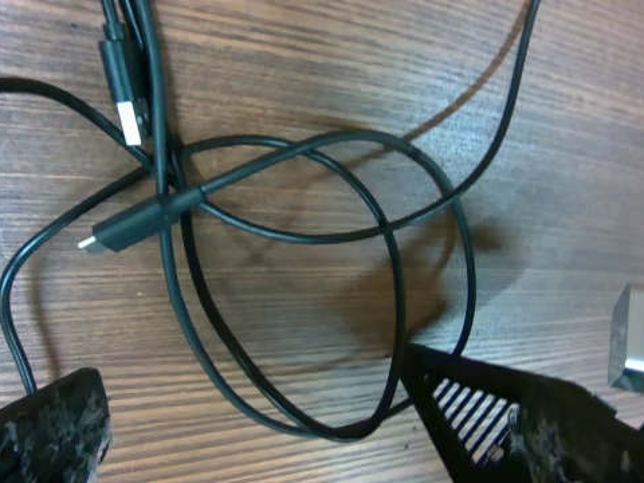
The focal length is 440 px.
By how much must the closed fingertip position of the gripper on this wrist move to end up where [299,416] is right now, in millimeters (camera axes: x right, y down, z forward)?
(-9, 50, 114)

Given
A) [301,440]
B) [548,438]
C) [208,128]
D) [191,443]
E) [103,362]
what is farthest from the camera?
[301,440]

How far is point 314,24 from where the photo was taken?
14.7 centimetres

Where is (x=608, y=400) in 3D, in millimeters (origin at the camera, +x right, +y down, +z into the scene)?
(221, 123, 334)

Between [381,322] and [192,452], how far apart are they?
109 mm

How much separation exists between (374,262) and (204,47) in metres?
0.111

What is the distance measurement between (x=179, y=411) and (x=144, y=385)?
22mm

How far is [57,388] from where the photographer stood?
0.079 metres

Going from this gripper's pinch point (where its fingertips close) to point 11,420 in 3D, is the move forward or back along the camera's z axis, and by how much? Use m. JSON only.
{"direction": "back", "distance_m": 0.028}

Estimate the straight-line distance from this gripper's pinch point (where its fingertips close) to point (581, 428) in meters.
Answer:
0.051

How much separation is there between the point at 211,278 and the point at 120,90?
7.5 centimetres

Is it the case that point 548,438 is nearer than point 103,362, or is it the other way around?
point 548,438

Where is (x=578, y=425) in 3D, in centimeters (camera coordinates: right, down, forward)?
(4.5, 3.2, 7.5)

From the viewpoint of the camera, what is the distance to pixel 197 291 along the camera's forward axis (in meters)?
0.168

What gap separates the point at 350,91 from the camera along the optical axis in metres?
0.161

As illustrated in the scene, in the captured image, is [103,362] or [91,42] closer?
[91,42]

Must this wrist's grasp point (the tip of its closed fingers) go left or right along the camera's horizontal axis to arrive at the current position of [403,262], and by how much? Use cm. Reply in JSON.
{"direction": "right", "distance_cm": 3.9}

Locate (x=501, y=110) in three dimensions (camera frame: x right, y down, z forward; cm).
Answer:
(7.8, -5.7, 18.9)

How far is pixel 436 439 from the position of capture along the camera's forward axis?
0.603 ft

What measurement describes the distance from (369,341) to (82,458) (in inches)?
5.83

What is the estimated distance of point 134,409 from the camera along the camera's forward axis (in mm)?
182

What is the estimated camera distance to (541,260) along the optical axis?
23.9cm

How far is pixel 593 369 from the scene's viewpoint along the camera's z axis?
308 millimetres

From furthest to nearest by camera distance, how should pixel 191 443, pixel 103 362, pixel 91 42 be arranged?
pixel 191 443
pixel 103 362
pixel 91 42

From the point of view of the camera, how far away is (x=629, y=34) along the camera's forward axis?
19.8 centimetres

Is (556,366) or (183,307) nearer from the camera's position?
(183,307)

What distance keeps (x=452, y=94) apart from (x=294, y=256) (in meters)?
0.092
